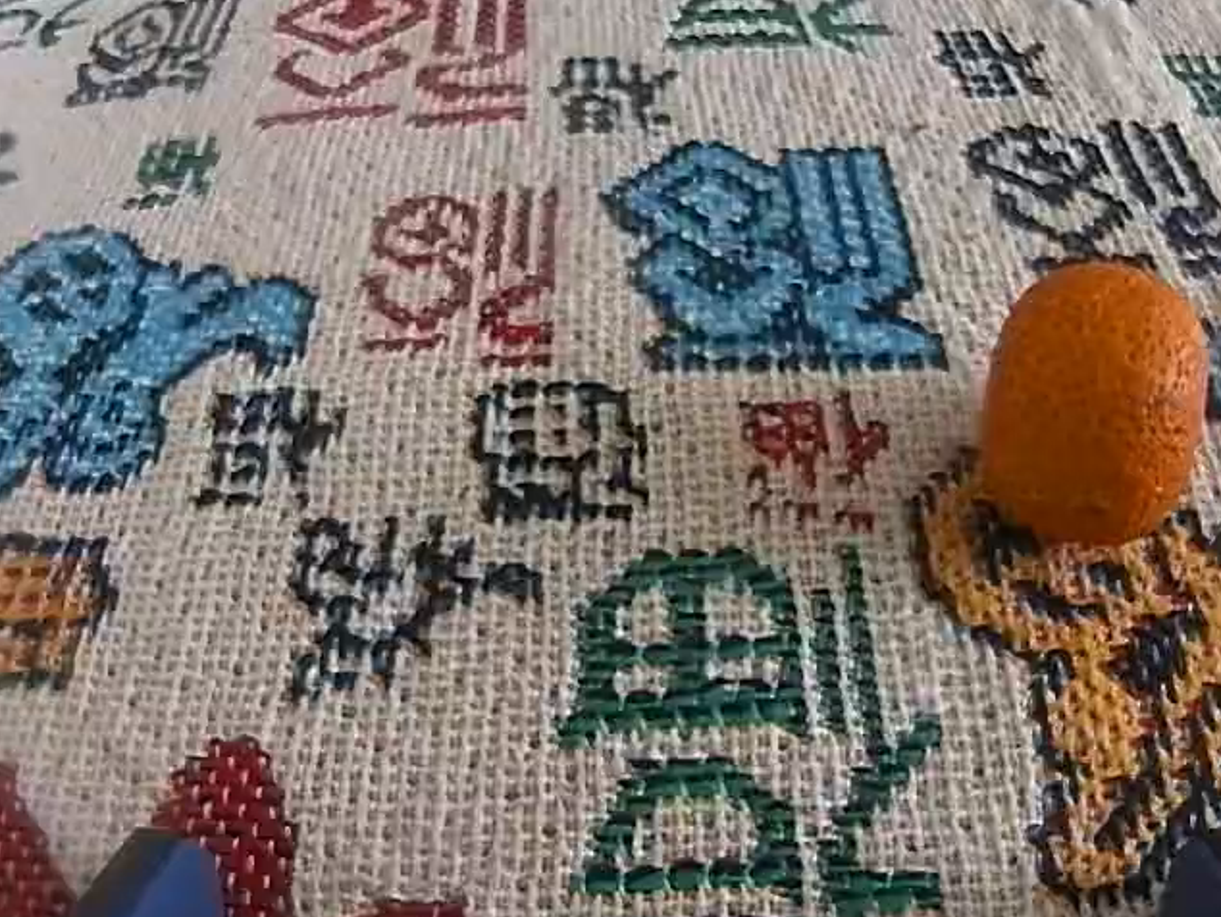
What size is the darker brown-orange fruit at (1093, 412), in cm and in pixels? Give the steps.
Physical span ~ 3.1 cm
Opposite edges: (1084, 544), (1104, 264)
Apparent span = sqrt((1104 - 1084)**2 + (544 - 264)**2) = 281 px
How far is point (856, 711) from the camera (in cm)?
12.6
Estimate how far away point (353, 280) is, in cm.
16.9
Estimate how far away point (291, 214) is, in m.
0.179
